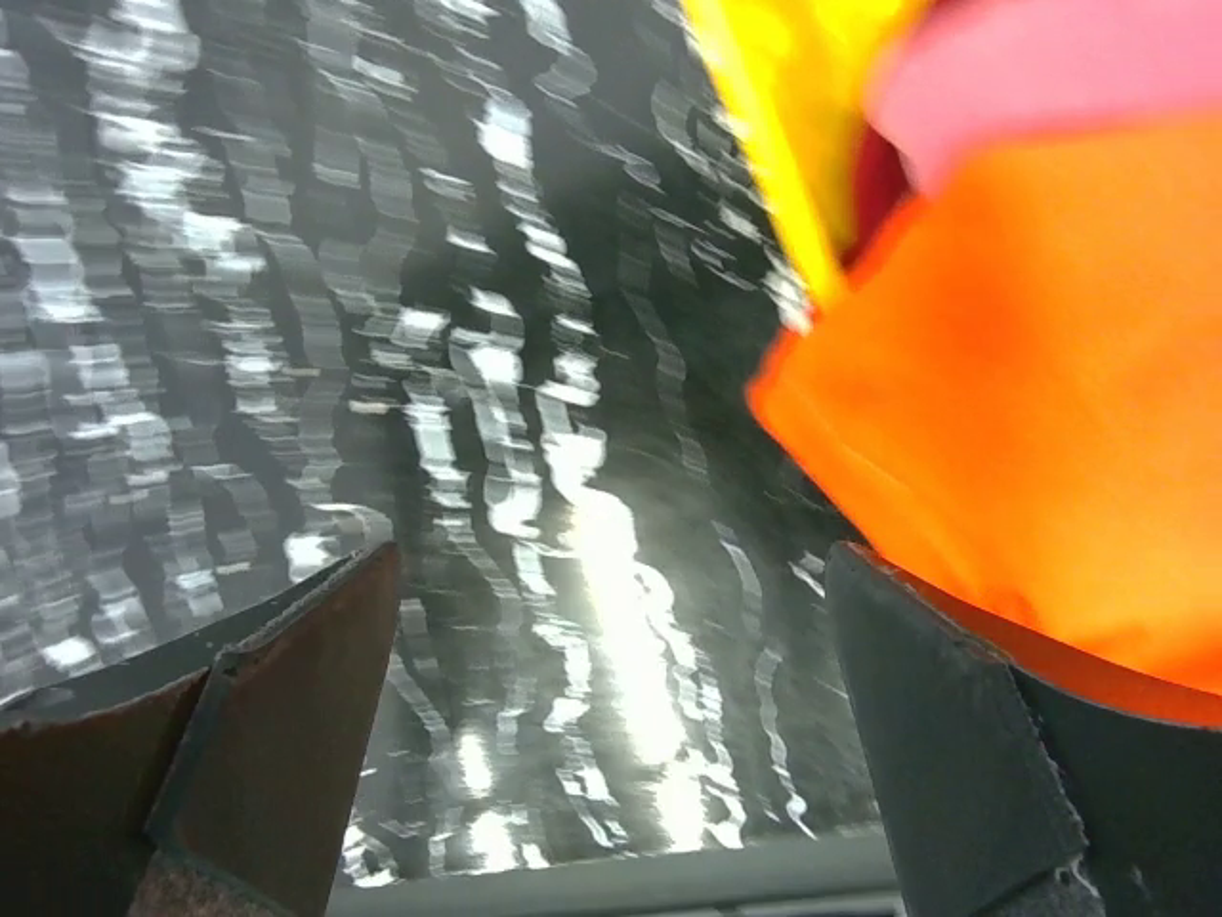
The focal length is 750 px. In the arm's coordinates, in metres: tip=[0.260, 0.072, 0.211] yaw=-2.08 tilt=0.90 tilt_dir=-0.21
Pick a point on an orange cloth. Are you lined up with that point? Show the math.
Orange cloth: pixel (1003, 402)
Going straight down, the gripper lands at: (771, 499)
Error right in the image ≈ 0.083 m
Error up in the image ≈ 0.036 m
Image right, in the arm's axes = (cos(yaw), sin(yaw)) = (cos(-2.08), sin(-2.08)) = (-0.487, -0.873)
Image up, in the arm's axes = (-sin(yaw), cos(yaw)) = (0.873, -0.487)
Move = error right × image right + error up × image up = 0.083 × (-0.487, -0.873) + 0.036 × (0.873, -0.487) = (-0.009, -0.090) m
New position = tip + move = (0.260, 0.072) + (-0.009, -0.090) = (0.251, -0.018) m
Length of the move = √((-0.009)² + (-0.090)²) = 0.090 m
Lined up (within 0.02 m)? 0.090 ≥ 0.02, so no
